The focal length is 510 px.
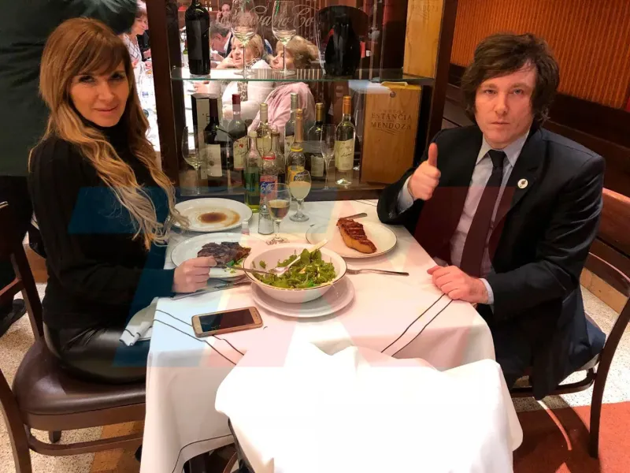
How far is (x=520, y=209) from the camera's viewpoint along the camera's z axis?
4.50 feet

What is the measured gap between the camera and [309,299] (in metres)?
1.13

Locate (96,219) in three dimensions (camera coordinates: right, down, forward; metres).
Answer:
(-0.52, -0.04, 1.21)

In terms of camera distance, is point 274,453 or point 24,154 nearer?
point 274,453

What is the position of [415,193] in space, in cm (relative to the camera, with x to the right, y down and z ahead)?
(29, -12, 145)

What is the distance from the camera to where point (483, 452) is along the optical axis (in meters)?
0.80

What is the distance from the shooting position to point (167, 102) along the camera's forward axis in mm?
1574

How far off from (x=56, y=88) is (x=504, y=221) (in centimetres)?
119

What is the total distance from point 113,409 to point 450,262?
1032 mm

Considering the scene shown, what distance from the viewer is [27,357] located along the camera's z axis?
135 cm

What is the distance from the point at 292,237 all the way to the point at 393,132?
0.62 m

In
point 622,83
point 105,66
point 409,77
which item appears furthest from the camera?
point 622,83

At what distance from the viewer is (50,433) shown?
5.45ft

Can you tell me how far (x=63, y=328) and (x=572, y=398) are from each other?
1.83 m

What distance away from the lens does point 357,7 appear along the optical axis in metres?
1.73

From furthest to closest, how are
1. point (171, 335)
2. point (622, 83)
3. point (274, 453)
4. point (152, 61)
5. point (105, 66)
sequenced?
point (622, 83) → point (152, 61) → point (105, 66) → point (171, 335) → point (274, 453)

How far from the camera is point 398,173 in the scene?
1855 millimetres

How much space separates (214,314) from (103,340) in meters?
0.37

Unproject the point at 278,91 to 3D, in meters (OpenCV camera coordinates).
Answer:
(-0.13, -0.50, 1.75)

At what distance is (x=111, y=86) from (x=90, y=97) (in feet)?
0.19

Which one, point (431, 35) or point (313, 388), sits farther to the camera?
point (431, 35)

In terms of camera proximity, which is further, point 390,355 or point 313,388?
point 390,355

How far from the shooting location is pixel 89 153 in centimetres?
121
